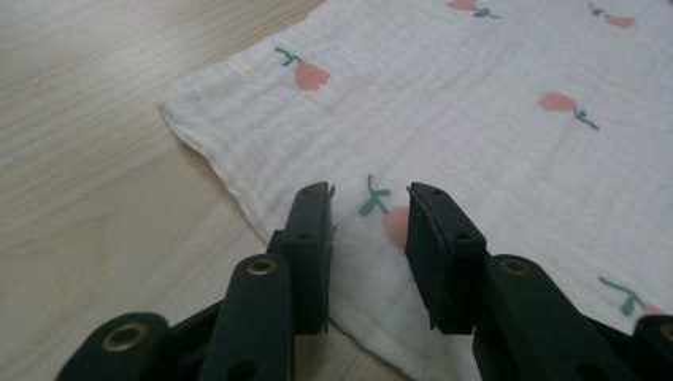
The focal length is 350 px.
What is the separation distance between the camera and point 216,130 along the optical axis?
0.121 m

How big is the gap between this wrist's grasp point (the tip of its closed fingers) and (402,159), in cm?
3.2

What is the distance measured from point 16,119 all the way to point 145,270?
0.262 feet

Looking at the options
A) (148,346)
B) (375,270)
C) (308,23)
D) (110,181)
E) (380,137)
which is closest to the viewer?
(148,346)

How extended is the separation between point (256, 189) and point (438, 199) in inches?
2.04

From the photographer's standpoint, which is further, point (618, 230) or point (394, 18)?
point (394, 18)

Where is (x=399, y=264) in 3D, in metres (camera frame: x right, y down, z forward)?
(0.017, 0.020, 0.095)

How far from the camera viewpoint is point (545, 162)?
14.1 centimetres

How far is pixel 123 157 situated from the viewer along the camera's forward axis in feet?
0.399

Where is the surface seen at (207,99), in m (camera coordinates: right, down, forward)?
(-0.051, -0.036, 0.136)

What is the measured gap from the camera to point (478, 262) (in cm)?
7.1

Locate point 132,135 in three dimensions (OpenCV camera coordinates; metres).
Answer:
(-0.075, -0.020, 0.126)

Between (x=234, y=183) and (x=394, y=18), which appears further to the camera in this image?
(x=394, y=18)

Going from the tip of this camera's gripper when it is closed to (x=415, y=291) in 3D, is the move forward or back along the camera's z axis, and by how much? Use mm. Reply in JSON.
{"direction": "back", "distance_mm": 22}

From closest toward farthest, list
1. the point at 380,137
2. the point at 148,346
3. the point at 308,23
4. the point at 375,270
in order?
the point at 148,346
the point at 375,270
the point at 380,137
the point at 308,23

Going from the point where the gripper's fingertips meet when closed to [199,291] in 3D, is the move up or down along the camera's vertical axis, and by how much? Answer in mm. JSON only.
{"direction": "down", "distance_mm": 22}

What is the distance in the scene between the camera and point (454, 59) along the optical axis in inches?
6.62

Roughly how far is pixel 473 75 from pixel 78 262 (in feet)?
0.568

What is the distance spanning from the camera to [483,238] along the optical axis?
0.071m

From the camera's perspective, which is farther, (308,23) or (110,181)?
(308,23)

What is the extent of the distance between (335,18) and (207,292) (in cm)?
14.4

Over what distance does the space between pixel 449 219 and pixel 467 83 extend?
0.106m

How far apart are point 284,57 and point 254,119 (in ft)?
0.136

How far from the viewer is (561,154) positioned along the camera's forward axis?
0.144 meters

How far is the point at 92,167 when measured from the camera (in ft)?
0.388

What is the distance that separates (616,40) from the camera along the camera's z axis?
19.2 cm

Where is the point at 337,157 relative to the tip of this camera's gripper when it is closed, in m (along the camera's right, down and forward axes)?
(-0.009, -0.020, 0.015)
